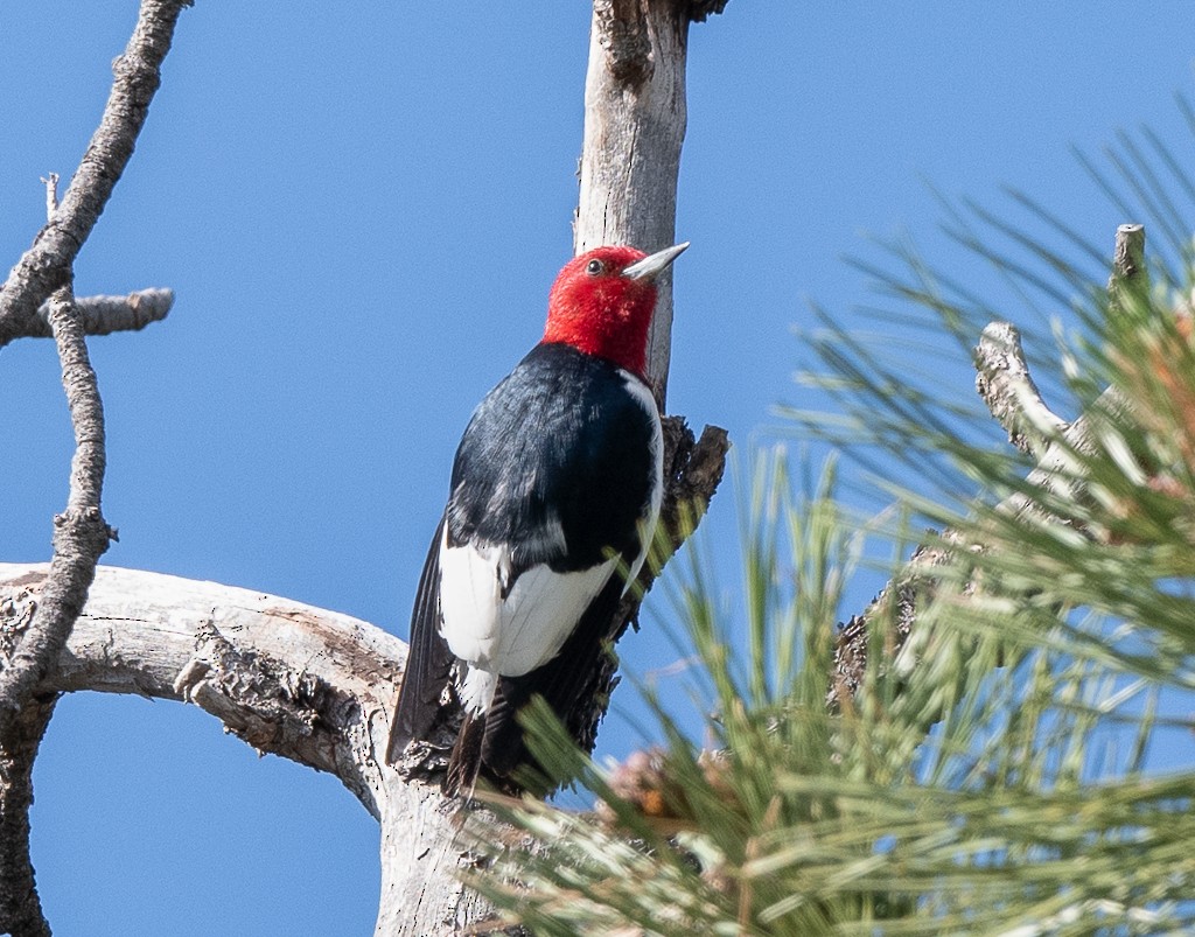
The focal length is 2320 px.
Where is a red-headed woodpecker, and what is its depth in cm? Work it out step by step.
Location: (542, 522)
Endpoints: (451, 789), (633, 249)
Apparent span = √((633 − 451)² + (789 − 249)²) = 570 px
True span ≈ 20.5 cm
Depth = focal length × true span ÷ apparent span = 2320 × 20.5 ÷ 570 = 83.4 cm
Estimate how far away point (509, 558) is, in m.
0.826
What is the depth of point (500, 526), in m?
0.833
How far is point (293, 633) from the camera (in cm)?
84.6
